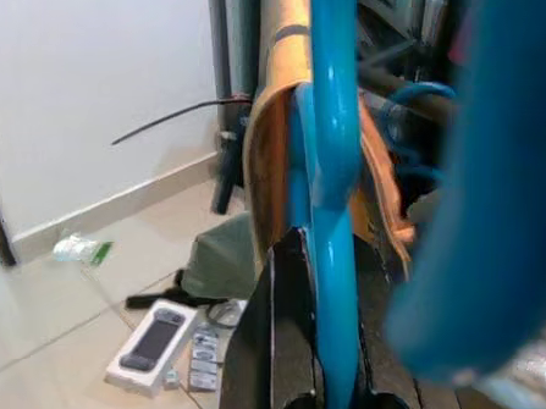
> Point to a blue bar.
(331,75)
